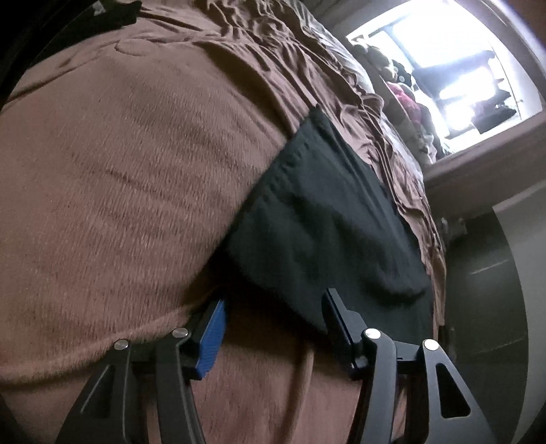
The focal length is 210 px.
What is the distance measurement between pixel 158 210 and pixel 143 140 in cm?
5.0

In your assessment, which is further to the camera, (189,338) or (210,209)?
(210,209)

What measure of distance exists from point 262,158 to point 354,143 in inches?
13.64

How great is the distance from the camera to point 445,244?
55.39 inches

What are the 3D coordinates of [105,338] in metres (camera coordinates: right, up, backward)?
(-0.072, -0.047, -0.058)

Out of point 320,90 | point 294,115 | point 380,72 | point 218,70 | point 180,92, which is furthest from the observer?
point 380,72

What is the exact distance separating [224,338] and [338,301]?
63 mm

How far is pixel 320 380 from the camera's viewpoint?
125 mm

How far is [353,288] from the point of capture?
0.594 ft

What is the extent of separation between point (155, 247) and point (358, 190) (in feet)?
0.781

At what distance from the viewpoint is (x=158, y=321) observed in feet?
0.259

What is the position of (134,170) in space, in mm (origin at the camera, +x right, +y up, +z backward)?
(-77, 30, -98)

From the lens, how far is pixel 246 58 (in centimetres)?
25.6

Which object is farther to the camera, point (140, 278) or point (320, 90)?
point (320, 90)

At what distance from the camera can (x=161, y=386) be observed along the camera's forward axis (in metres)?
0.044

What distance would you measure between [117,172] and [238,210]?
80 mm

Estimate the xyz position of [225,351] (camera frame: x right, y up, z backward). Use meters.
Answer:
(-0.026, -0.068, -0.095)

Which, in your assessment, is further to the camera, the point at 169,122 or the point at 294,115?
the point at 294,115

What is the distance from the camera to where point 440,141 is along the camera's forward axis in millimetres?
1378

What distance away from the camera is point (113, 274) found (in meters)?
0.073

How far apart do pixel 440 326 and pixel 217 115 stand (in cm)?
85.5

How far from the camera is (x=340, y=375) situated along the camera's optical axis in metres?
0.141

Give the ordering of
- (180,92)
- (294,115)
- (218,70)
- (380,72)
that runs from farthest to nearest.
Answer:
(380,72) > (294,115) > (218,70) > (180,92)
